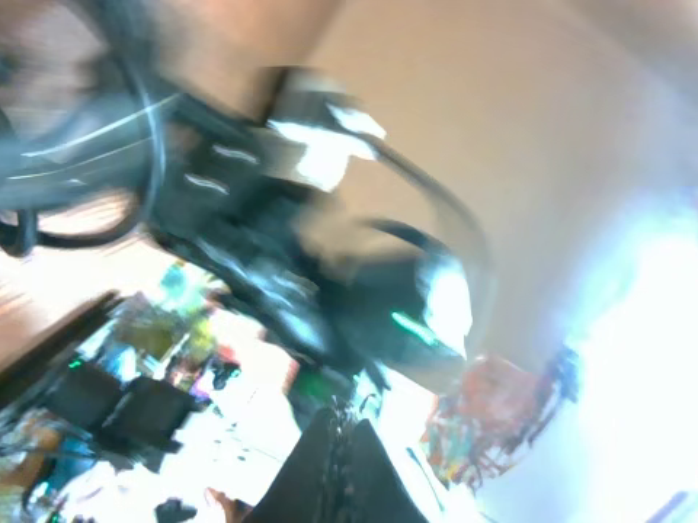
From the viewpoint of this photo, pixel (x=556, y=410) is 275.0 centimeters away.
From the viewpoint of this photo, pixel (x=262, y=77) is 63.0 centimeters away.
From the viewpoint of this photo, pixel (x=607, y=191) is 92.2 centimeters away.
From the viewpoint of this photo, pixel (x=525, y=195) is 92.8 centimeters away.
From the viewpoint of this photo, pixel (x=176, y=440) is 45.5 centimeters away.
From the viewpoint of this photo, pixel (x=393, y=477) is 6.5 centimeters away.
